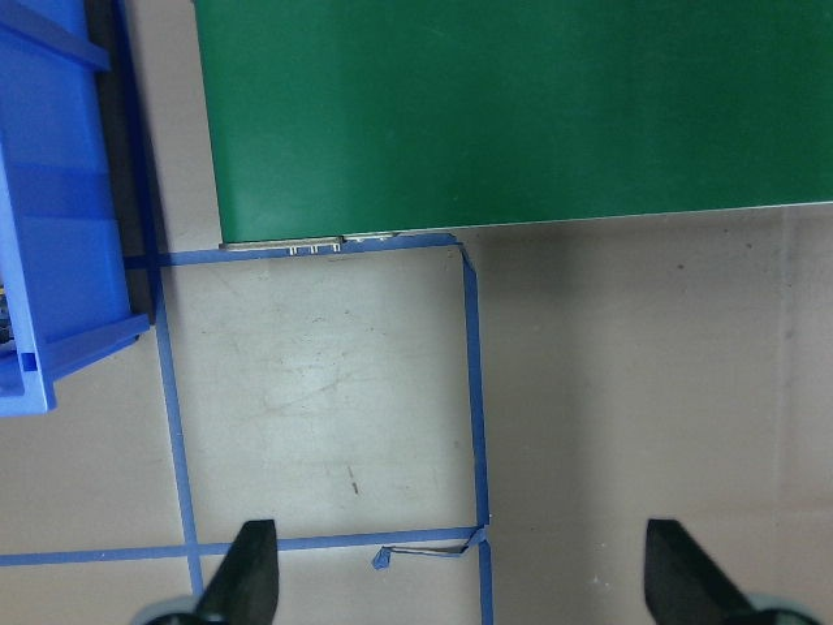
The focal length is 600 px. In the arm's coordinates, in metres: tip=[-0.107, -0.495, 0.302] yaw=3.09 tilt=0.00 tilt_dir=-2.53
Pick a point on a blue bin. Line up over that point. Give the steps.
Blue bin: at (61, 270)
Going straight down, the gripper lands at: (437, 344)
Gap right in the image ≈ -0.233 m
Gap up in the image ≈ 0.066 m
Image right, in the arm's axes = (cos(yaw), sin(yaw)) = (cos(3.09), sin(3.09)) = (-0.999, 0.052)
Image up, in the arm's axes = (-sin(yaw), cos(yaw)) = (-0.052, -0.999)
Move = gap right × image right + gap up × image up = -0.233 × (-0.999, 0.052) + 0.066 × (-0.052, -0.999) = (0.229, -0.078) m
Target = tip + move = (-0.107, -0.495) + (0.229, -0.078) = (0.122, -0.573) m
Distance to move = √(0.229² + (-0.078)²) = 0.242 m
Lined up already (within 0.02 m)? 0.242 ≥ 0.02, so no
